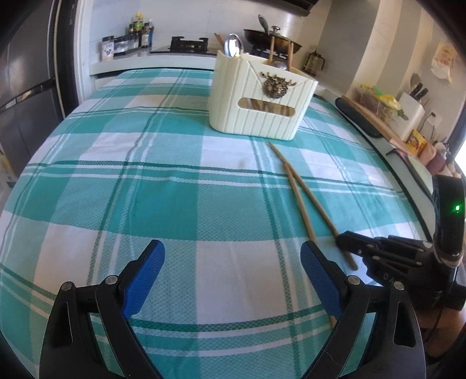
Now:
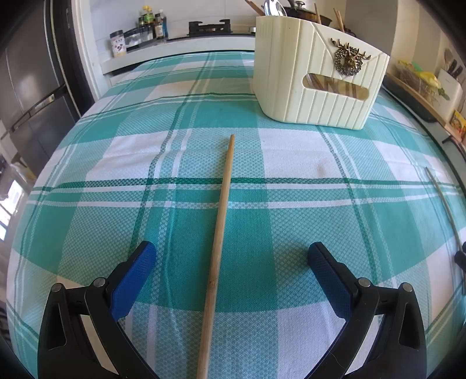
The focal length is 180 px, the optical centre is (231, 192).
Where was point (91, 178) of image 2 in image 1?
[83, 159]
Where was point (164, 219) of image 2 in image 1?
[133, 184]
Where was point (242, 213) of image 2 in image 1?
[181, 184]
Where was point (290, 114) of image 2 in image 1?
[228, 127]
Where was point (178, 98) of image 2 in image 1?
[151, 109]
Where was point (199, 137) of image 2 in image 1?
[162, 138]
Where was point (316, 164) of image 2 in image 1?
[238, 160]
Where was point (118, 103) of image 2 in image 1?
[104, 106]
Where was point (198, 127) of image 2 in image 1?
[162, 132]
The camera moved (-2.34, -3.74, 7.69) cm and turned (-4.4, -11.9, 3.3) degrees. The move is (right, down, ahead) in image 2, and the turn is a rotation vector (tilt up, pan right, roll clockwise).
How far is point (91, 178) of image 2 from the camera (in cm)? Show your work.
Same point in image 1: (83, 159)
Lens distortion: too large to triangulate
Depth by eye ~ 14.5 cm
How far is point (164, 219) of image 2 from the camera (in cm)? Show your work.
Same point in image 1: (133, 184)
Lens distortion: too large to triangulate
Depth by eye ~ 12.3 cm
